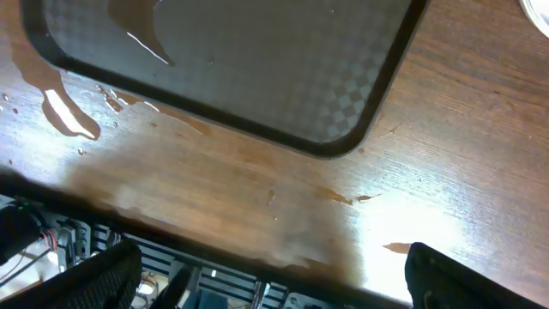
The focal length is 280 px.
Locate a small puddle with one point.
[63, 112]
